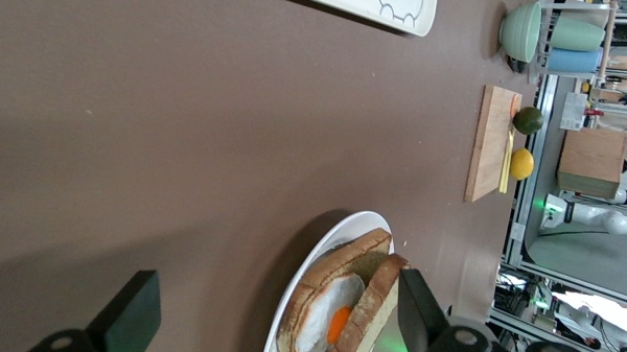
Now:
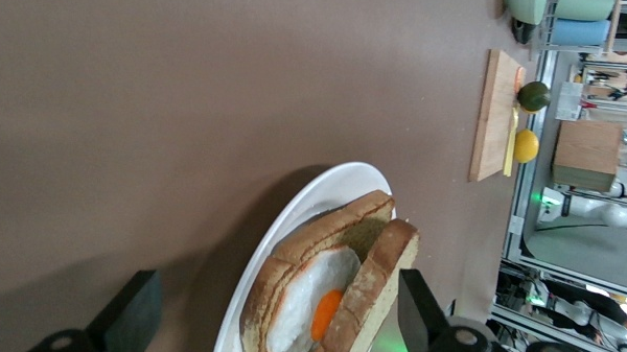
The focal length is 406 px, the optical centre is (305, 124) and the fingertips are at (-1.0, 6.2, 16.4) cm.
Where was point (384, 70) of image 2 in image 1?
[386, 129]
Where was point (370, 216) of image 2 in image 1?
[372, 250]
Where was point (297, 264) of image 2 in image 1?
[317, 288]
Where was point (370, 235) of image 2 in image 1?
[372, 263]
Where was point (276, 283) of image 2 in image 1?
[303, 303]
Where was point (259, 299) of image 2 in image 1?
[291, 314]
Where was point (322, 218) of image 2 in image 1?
[336, 252]
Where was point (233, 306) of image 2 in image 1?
[276, 321]
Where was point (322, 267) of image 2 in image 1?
[335, 290]
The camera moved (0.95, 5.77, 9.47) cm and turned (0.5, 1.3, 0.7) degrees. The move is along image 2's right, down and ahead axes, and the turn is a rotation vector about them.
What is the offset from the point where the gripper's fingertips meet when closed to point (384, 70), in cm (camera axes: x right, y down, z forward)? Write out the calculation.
In image 1: (386, 129)
Lens distortion: small
With the camera's turn undone = (386, 129) rotated by (-0.5, -1.3, -0.7) degrees = (377, 132)
Shift in y = 132 - 70 = 62 px
Pixels from centre = 132 - 124 = 8 px
Depth = (focal length * move down - pixels from centre * move ahead) / shift = (406 * 5.77 - 8 * 9.47) / 62 = (2342.62 - 75.76) / 62 = 2266.86 / 62 = 36.6 cm
Right of the camera = (x - centre x) * depth / focal length = (384 - 305) * 36.6 / 406 = 7.1 cm
Down from the camera = (y - centre y) * depth / focal length = (70 - 124) * 36.6 / 406 = -4.9 cm
From the fingertips = (right, down, depth) - fingertips = (7.1, -4.9, 36.6) - (-1.0, 6.2, 16.4) = (8.1, -11.1, 20.2) cm
Between the fingers? no
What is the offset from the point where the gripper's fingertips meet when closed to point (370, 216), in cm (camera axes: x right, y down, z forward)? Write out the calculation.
In image 1: (372, 250)
Lens distortion: small
With the camera's turn undone = (372, 250) rotated by (-0.5, -1.3, -0.7) degrees = (364, 253)
Shift in y = 253 - 216 = 37 px
Pixels from centre = 253 - 124 = 129 px
Depth = (focal length * move down - pixels from centre * move ahead) / shift = (406 * 5.77 - 129 * 9.47) / 37 = (2342.62 - 1221.63) / 37 = 1120.99 / 37 = 30.3 cm
Right of the camera = (x - centre x) * depth / focal length = (370 - 305) * 30.3 / 406 = 4.9 cm
Down from the camera = (y - centre y) * depth / focal length = (216 - 124) * 30.3 / 406 = 6.9 cm
From the fingertips = (right, down, depth) - fingertips = (4.9, 6.9, 30.3) - (-1.0, 6.2, 16.4) = (5.9, 0.7, 13.9) cm
Between the fingers? no
